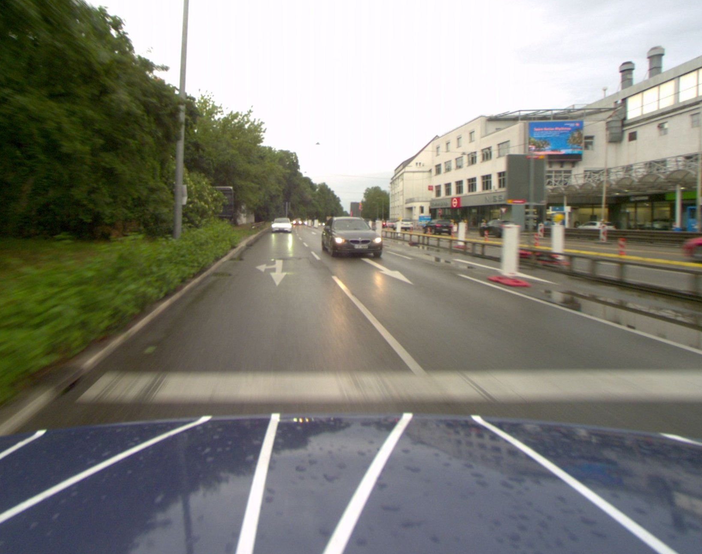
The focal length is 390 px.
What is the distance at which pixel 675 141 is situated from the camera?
44.1m

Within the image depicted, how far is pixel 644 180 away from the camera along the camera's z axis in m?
34.7

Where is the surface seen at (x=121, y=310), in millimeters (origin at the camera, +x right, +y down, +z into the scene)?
(-2833, 434, 4450)

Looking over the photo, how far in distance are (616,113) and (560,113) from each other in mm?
6863

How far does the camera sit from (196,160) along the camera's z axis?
24167 mm

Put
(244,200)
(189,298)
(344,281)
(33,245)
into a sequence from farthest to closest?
(244,200) > (33,245) > (344,281) > (189,298)

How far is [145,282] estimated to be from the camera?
6751mm

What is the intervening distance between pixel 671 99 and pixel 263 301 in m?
52.8

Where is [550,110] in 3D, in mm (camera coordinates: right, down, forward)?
(23585, -20561, 50969)

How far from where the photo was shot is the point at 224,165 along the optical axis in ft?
100

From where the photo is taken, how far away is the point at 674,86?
43631 mm

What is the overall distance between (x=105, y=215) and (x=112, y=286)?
9327 mm

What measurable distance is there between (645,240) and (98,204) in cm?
3215

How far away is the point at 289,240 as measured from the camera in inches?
975

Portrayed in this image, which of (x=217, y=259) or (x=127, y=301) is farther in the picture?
(x=217, y=259)

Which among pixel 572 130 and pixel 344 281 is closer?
pixel 344 281

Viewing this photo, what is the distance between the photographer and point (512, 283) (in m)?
9.18

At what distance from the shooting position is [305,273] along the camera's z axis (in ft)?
37.3

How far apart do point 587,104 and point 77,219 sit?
67489 mm

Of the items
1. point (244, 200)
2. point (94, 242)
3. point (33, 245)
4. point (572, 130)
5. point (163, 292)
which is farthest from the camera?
point (572, 130)

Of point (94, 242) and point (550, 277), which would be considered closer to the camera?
point (550, 277)

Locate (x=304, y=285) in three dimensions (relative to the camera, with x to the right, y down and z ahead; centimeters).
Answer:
(-121, 18, 950)

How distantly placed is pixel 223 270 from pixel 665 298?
32.4 feet
